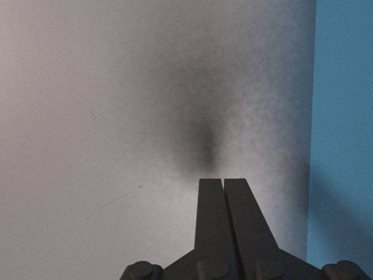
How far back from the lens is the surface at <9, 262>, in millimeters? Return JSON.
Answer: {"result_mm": 148}
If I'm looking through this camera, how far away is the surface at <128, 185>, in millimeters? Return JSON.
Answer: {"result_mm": 137}
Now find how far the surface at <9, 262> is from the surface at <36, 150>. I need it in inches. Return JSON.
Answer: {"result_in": 2.3}
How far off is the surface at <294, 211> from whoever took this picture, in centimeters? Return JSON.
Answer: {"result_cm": 14.0}
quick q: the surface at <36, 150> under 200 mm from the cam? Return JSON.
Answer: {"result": true}
